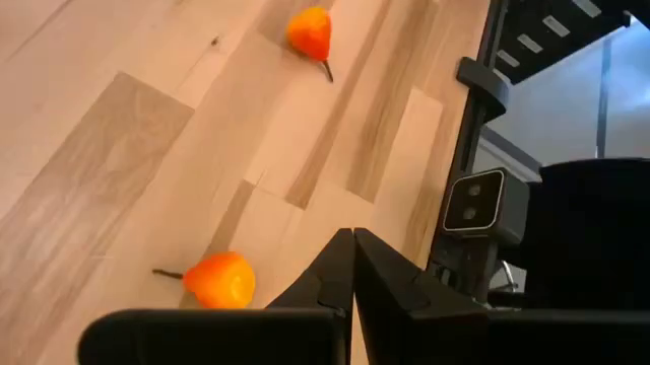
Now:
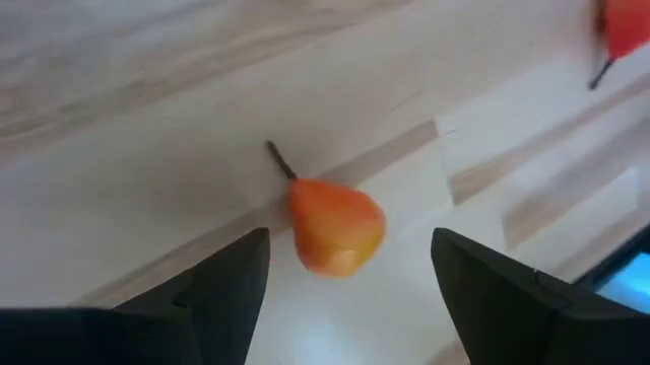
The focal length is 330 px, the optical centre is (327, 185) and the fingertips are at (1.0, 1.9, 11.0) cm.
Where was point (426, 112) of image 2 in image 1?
[235, 179]
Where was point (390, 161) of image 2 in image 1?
[237, 220]
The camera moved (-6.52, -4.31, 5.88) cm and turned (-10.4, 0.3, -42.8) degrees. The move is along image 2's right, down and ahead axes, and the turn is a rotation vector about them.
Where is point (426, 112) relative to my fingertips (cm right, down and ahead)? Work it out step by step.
In image 1: (235, 179)
Lens distortion: small
Without the rotation = (235, 179) rotated by (10.4, -0.3, 42.8) degrees = (281, 59)
Shift in x = 281 − 426 = -145 px
Pixels from centre = 281 − 327 = -46 px
Depth = (focal length × move right − pixels from centre × move ahead) ÷ shift = (330 × (-6.52) − (-46) × 5.88) ÷ (-145) = (-2151.6 − (-270.48)) ÷ (-145) = -1881.12 ÷ (-145) = 13.0 cm
Right of the camera = (x − centre x) × depth ÷ focal length = (426 − 327) × 13.0 ÷ 330 = 3.9 cm
Down from the camera = (y − centre y) × depth ÷ focal length = (112 − 185) × 13.0 ÷ 330 = -2.9 cm
Offset = (right, down, depth) − fingertips = (3.9, -2.9, 13.0) − (1.0, 1.9, 11.0) = (2.9, -4.8, 2.0) cm
Between the fingers? no
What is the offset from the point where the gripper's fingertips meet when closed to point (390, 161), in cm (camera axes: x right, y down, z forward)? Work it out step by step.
In image 1: (237, 220)
Lens distortion: small
Without the rotation = (237, 220) rotated by (10.4, -0.3, 42.8) degrees = (256, 93)
Shift in x = 256 − 390 = -134 px
Pixels from centre = 256 − 327 = -71 px
Depth = (focal length × move right − pixels from centre × move ahead) ÷ shift = (330 × (-6.52) − (-71) × 5.88) ÷ (-134) = (-2151.6 − (-417.48)) ÷ (-134) = -1734.12 ÷ (-134) = 12.9 cm
Right of the camera = (x − centre x) × depth ÷ focal length = (390 − 327) × 12.9 ÷ 330 = 2.5 cm
Down from the camera = (y − centre y) × depth ÷ focal length = (161 − 185) × 12.9 ÷ 330 = -0.9 cm
Offset = (right, down, depth) − fingertips = (2.5, -0.9, 12.9) − (1.0, 1.9, 11.0) = (1.5, -2.8, 1.9) cm
Between the fingers? no
